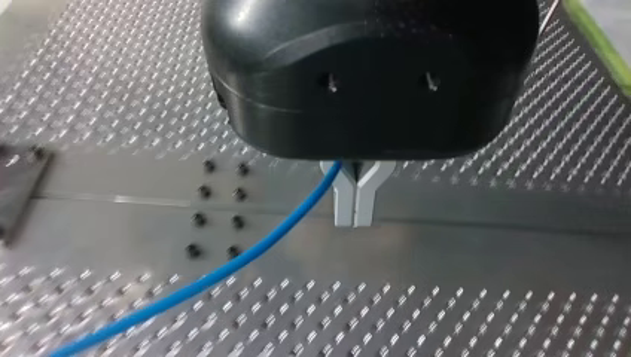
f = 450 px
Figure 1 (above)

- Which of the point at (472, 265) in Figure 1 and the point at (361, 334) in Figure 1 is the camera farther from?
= point at (472, 265) in Figure 1
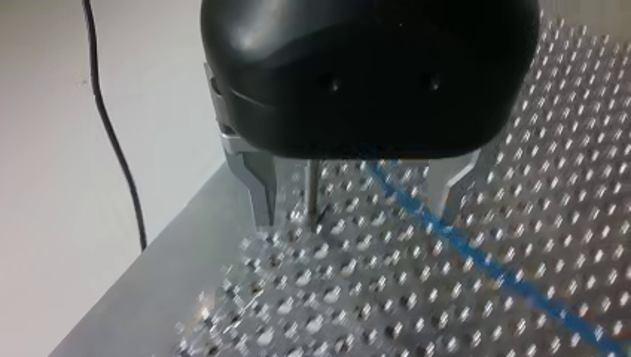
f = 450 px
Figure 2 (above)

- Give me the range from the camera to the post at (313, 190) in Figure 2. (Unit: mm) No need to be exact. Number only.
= 271
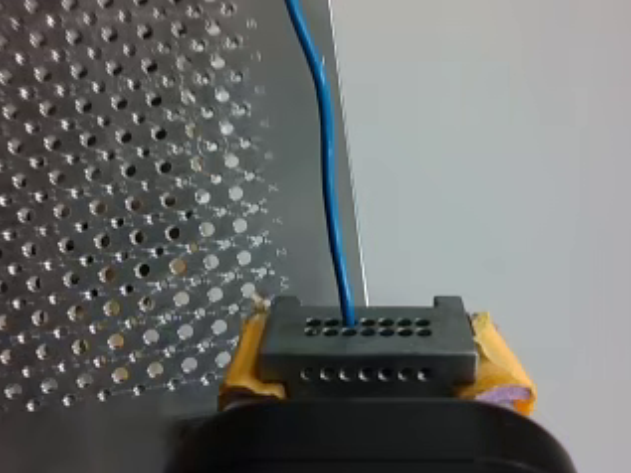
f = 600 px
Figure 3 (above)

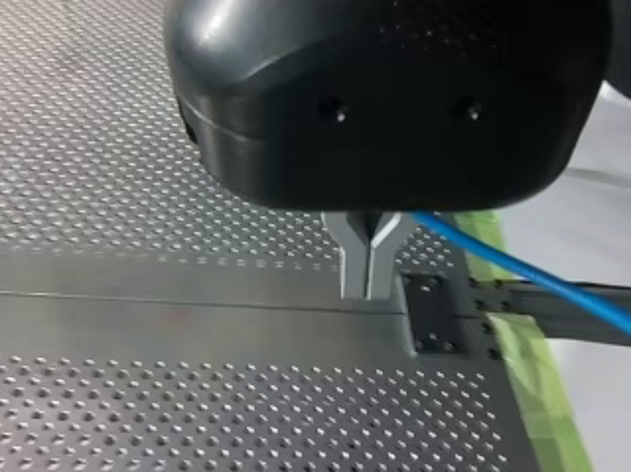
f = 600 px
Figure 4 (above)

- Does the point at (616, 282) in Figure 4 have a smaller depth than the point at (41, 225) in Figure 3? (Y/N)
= N
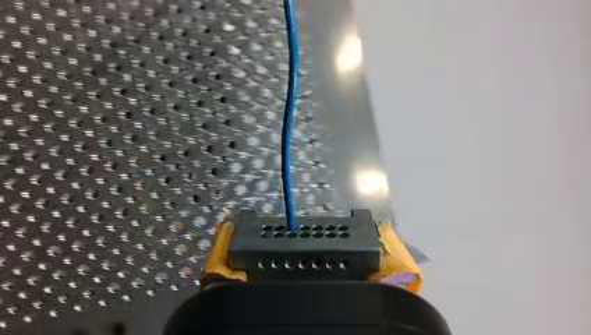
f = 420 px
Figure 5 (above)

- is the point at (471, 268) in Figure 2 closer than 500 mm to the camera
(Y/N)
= Y
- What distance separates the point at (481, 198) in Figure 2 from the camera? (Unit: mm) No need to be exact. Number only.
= 310
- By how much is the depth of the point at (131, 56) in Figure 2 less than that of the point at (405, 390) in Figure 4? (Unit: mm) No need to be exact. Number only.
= 165
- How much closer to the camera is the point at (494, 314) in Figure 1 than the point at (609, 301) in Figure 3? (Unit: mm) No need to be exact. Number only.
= 60
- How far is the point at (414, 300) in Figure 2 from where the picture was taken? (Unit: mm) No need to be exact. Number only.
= 268
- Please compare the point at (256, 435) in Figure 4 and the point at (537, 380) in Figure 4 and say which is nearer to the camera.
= point at (256, 435) in Figure 4
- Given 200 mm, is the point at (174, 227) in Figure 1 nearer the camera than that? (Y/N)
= N
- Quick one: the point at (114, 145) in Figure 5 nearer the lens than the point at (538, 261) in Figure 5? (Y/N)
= Y
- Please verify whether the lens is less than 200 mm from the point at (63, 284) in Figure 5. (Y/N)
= N
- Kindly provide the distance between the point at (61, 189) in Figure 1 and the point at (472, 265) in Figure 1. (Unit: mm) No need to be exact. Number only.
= 341
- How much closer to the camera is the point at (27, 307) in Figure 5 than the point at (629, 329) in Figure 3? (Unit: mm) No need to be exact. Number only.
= 69
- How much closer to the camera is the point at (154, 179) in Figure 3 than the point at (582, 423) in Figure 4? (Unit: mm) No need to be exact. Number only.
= 187
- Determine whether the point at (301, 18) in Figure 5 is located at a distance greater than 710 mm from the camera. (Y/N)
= N
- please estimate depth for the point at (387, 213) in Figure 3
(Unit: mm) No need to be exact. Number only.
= 392
